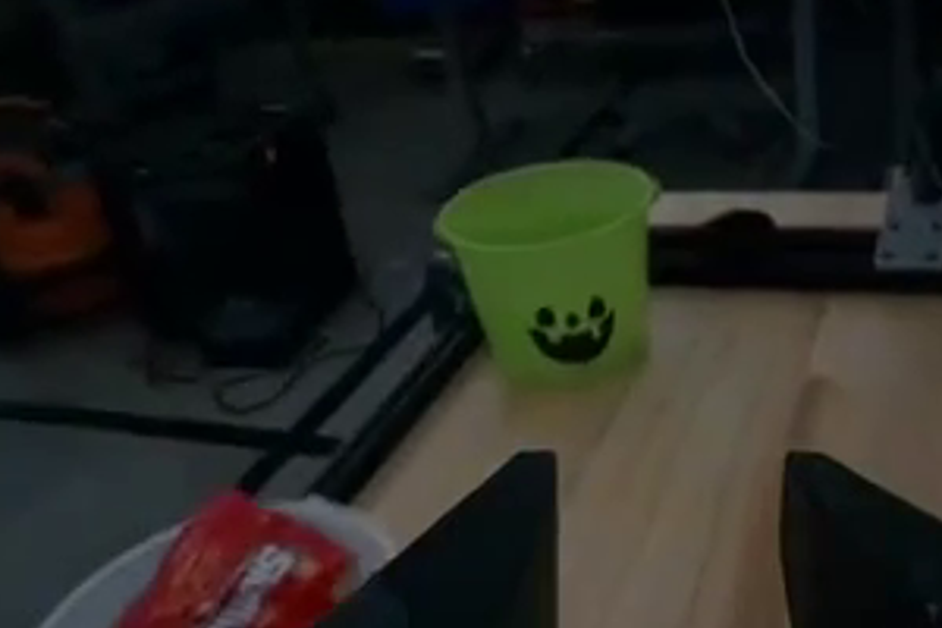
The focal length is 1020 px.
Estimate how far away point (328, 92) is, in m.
4.16
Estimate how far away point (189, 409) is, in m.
2.39
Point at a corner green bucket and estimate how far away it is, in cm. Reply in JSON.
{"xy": [588, 290], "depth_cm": 66.2}
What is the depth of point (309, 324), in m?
2.63
